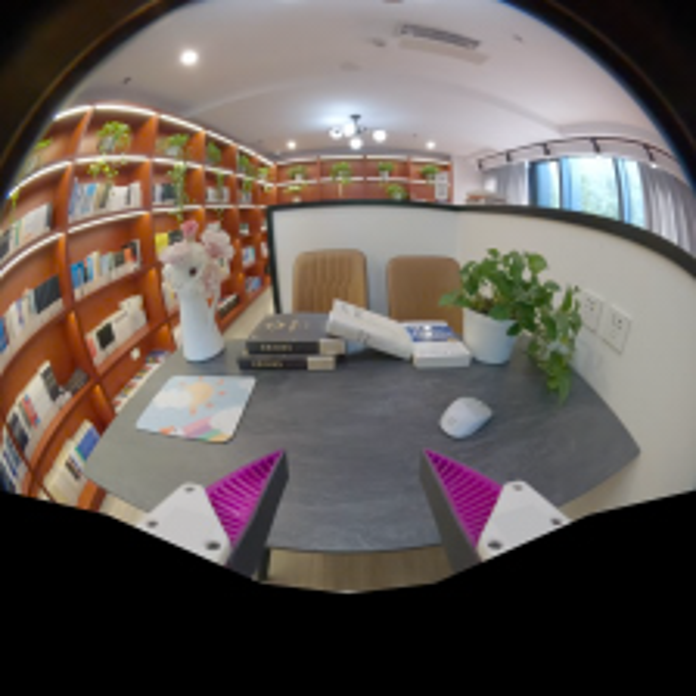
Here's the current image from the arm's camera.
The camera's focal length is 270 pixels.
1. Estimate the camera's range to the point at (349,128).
206.1cm
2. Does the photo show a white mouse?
Yes
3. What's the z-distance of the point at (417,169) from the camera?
389.0cm
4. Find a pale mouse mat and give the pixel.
(197,405)
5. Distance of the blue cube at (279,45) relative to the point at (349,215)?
I don't see the blue cube anywhere in the frame.
